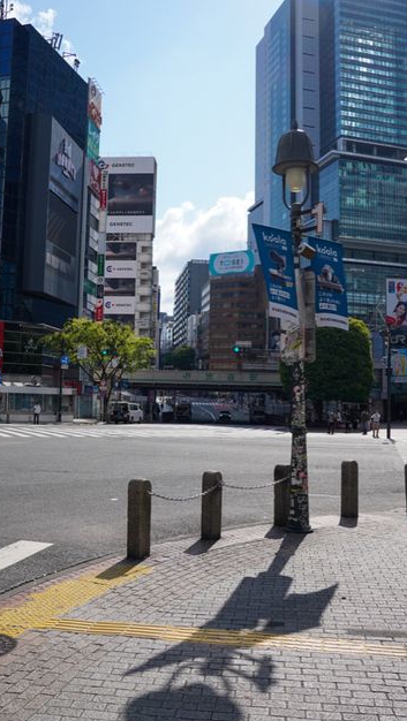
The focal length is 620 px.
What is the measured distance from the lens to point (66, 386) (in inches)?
3023

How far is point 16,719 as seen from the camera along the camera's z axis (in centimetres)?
395

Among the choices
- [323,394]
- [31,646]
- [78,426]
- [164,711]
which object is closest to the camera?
[164,711]

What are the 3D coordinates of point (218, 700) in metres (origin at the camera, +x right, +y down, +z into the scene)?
(0.10, 2.28, 4.17)

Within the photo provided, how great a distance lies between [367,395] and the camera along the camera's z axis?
6787cm

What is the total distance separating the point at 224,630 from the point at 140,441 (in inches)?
1021

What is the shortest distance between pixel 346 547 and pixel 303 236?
4.50 meters

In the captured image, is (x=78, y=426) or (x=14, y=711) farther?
(x=78, y=426)

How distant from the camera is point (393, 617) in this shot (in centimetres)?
552

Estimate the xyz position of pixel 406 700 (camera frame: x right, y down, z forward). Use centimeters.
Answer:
(130, 219, 403)

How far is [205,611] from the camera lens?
6060 millimetres

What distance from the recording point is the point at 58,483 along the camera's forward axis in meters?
15.1

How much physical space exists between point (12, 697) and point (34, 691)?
153mm

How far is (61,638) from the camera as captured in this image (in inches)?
212

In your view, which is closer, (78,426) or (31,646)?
(31,646)

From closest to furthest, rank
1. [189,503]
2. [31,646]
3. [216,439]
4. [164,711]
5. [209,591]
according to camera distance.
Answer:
1. [164,711]
2. [31,646]
3. [209,591]
4. [189,503]
5. [216,439]

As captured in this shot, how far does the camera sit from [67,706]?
4.11m

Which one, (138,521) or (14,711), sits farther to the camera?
(138,521)

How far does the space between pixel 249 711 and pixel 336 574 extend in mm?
3383

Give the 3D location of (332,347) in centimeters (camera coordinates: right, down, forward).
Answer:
(1375, -142, 6639)

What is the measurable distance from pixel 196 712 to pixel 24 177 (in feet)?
259

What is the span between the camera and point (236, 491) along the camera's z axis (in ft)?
49.7

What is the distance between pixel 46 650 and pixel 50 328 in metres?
72.3
